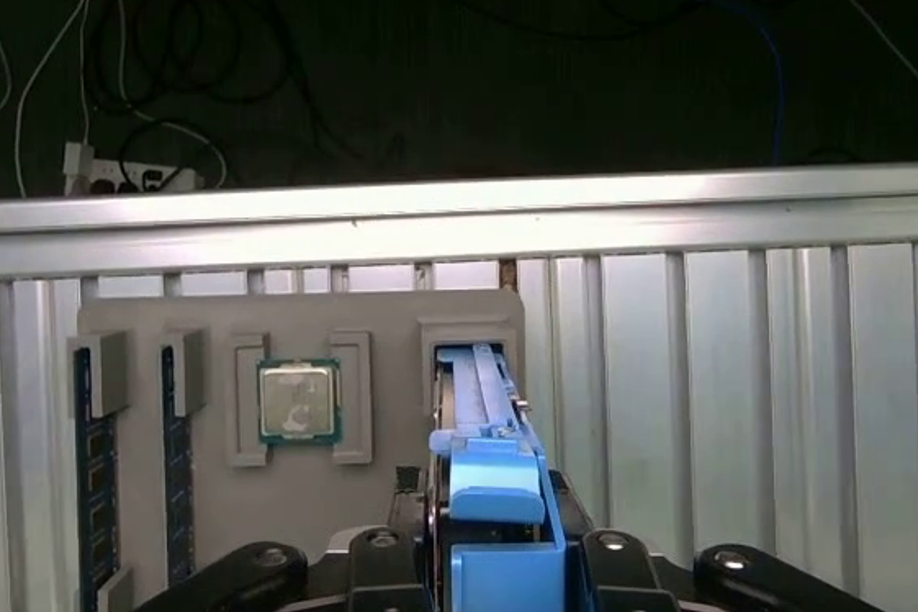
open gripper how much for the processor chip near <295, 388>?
3.5 cm.
